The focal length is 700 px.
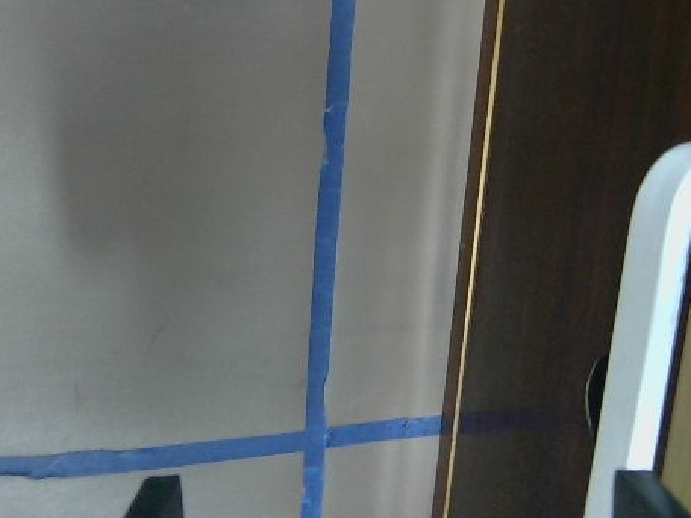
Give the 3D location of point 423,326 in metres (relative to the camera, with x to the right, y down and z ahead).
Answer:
(0.036, 0.031, 0.327)

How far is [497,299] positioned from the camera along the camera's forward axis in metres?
0.298

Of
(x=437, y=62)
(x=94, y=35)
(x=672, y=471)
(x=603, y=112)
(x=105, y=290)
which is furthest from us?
(x=437, y=62)

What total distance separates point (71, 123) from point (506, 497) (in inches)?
8.94

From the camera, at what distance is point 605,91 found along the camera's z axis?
233 millimetres

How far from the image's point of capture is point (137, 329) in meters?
0.283

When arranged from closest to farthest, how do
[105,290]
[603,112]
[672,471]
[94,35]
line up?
1. [672,471]
2. [603,112]
3. [94,35]
4. [105,290]

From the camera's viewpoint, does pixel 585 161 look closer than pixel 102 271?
Yes

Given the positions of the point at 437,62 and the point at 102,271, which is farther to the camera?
the point at 437,62

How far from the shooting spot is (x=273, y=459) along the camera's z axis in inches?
12.44

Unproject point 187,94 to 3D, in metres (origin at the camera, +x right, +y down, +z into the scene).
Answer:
(-0.061, -0.064, 0.270)

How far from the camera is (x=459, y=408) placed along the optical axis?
326mm

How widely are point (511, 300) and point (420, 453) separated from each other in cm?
9.9

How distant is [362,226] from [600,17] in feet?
0.411

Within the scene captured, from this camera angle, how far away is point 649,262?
0.164 m

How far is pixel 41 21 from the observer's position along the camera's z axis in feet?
0.813

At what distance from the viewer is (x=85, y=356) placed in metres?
0.279

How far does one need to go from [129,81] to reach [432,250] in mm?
148

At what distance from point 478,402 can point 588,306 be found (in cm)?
8.7

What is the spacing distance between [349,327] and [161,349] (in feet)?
0.268

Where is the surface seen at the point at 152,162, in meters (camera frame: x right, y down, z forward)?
(-0.075, -0.037, 0.271)

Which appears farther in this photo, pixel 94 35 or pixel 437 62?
pixel 437 62

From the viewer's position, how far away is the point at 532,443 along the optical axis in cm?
27.6
